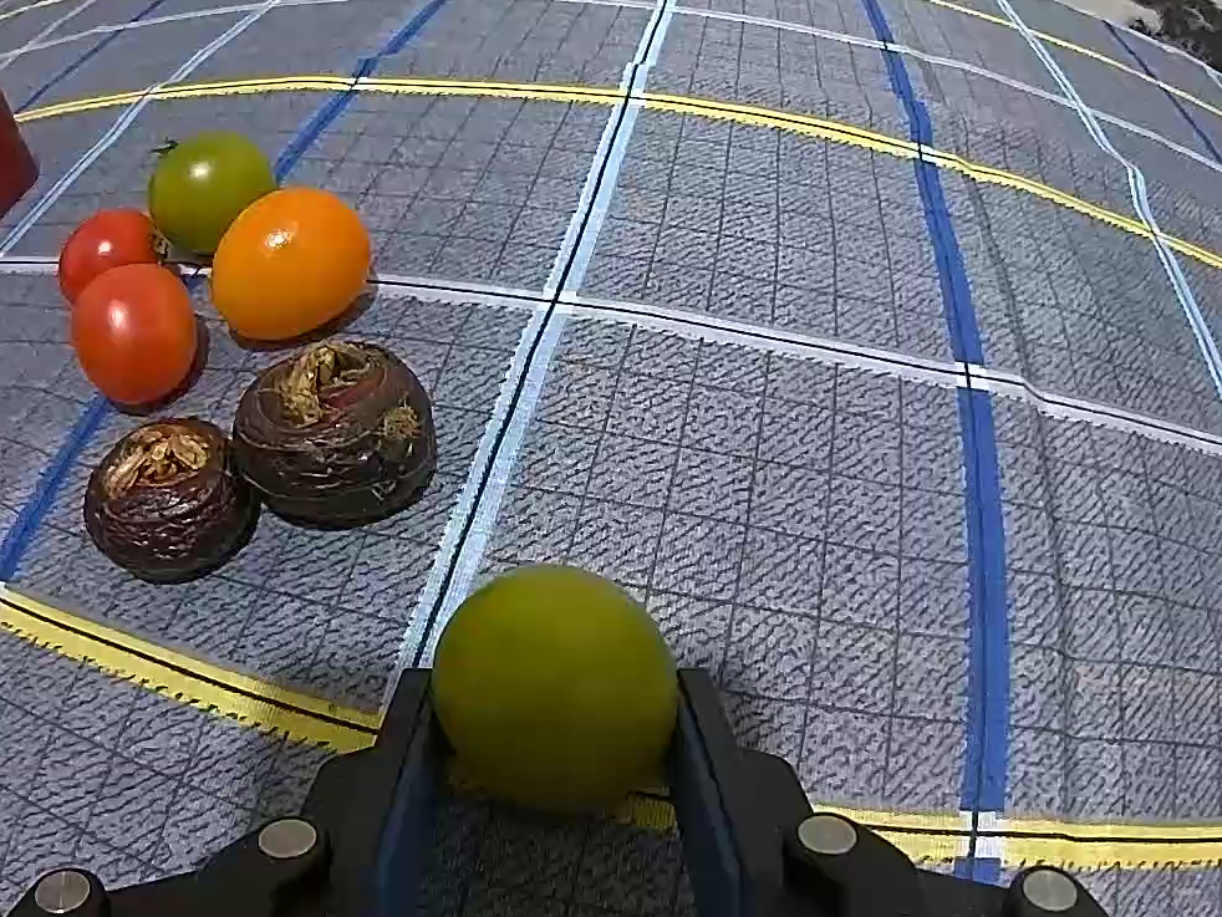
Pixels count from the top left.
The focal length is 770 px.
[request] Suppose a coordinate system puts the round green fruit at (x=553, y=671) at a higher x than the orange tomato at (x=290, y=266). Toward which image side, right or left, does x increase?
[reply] Right
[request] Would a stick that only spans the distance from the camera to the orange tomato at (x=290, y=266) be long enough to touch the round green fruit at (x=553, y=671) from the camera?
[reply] Yes
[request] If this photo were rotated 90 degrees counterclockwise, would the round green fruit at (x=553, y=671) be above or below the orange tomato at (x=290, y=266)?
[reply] Above
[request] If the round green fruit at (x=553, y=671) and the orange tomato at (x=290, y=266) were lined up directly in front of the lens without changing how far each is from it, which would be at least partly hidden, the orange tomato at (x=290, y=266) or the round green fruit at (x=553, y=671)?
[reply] The orange tomato
